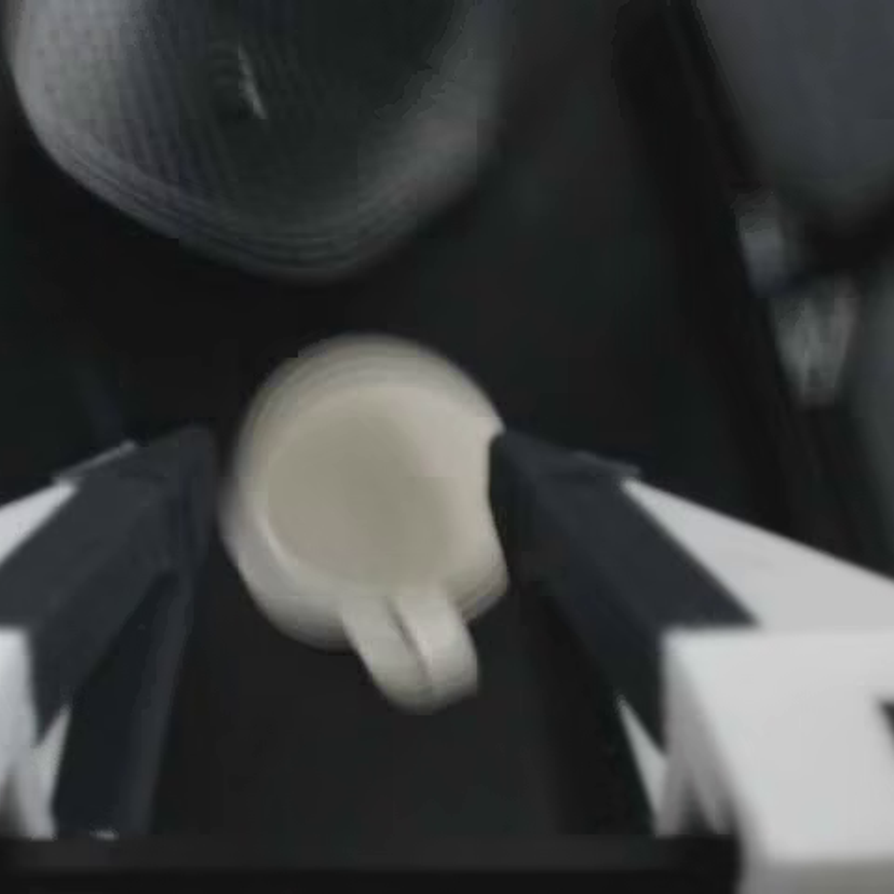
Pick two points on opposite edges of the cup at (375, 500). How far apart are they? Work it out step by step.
Actual span ≈ 11.7 cm
Opposite edges: (331, 646), (422, 349)
Span in pixels = sqrt((422 - 331)^2 + (646 - 349)^2) = 311 px
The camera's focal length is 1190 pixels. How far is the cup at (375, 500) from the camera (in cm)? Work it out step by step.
Depth = focal length * actual span / span in pixels = 1190 * 11.7 / 311 = 44.8 cm
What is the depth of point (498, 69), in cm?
48.8
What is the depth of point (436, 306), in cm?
45.1
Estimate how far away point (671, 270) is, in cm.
48.5
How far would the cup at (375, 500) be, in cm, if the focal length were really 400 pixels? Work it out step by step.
Depth = focal length * actual span / span in pixels = 400 * 11.7 / 311 = 15.0 cm
